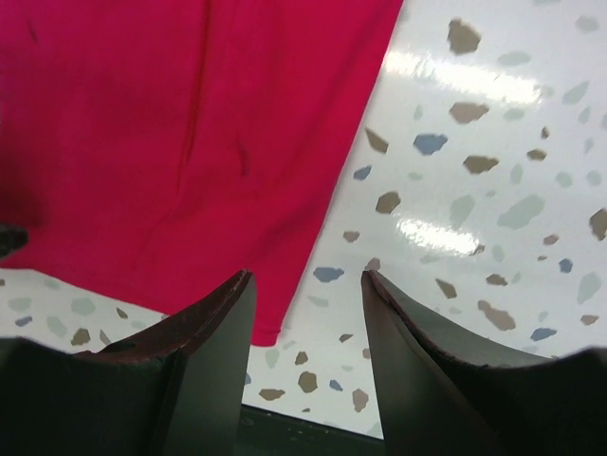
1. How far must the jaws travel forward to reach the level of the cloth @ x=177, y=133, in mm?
About 109 millimeters.
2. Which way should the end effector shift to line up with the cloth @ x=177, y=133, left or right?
Left.
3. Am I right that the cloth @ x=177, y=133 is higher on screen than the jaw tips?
Yes.
